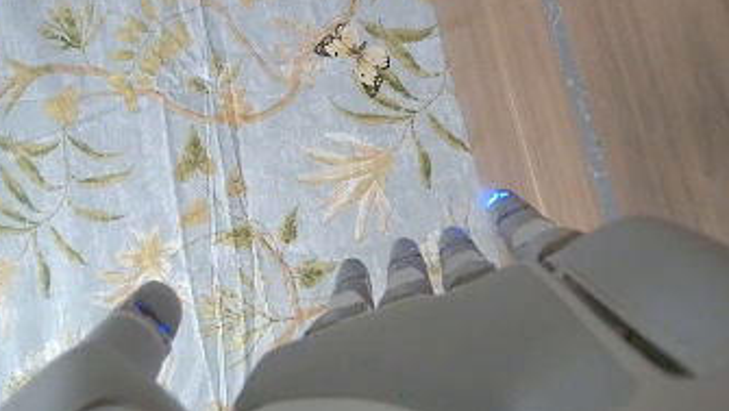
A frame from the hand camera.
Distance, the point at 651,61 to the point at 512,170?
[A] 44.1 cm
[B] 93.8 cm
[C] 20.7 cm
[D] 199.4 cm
C
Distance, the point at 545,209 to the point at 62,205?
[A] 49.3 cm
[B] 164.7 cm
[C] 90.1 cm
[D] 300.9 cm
A
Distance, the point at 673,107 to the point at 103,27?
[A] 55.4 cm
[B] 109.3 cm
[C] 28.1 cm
A
